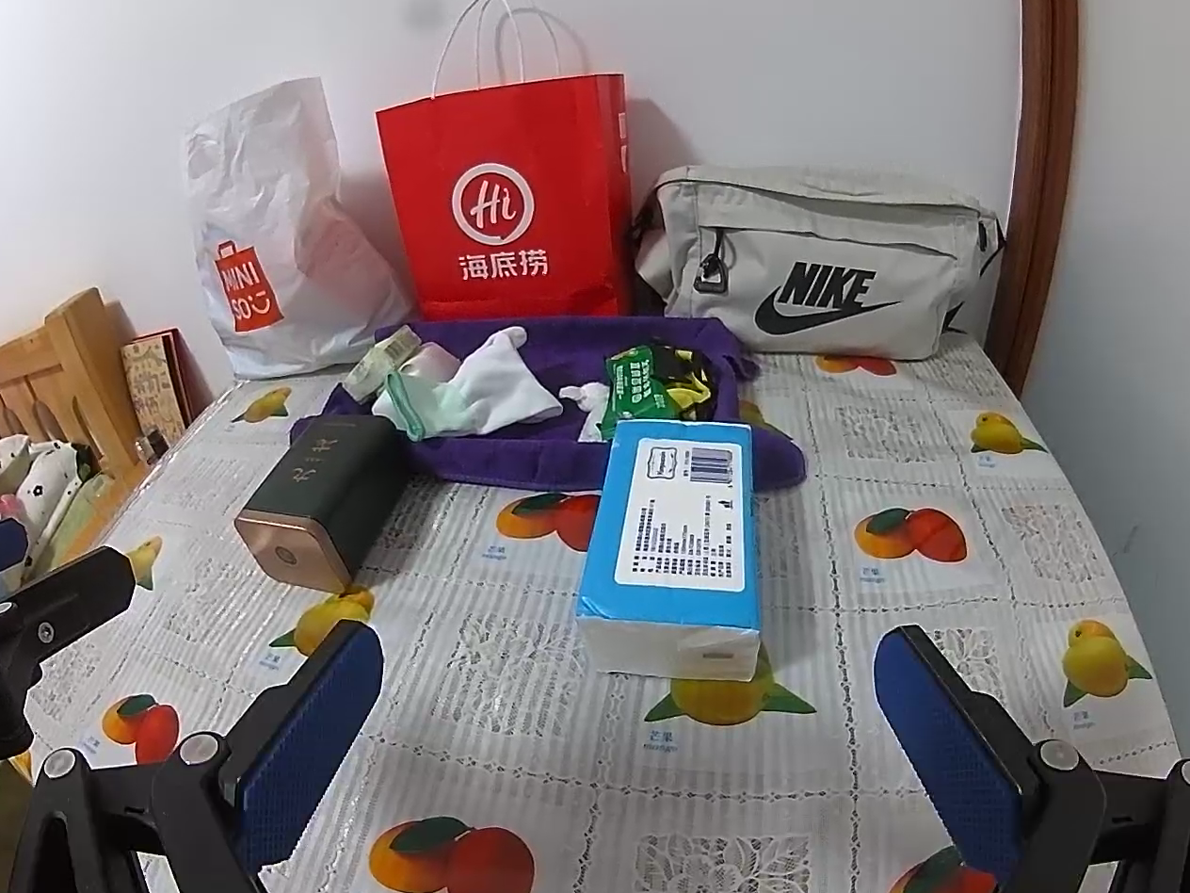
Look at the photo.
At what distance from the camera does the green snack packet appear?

~44.6 cm.

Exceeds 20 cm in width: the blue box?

No.

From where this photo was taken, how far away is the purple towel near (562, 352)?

~57.1 cm.

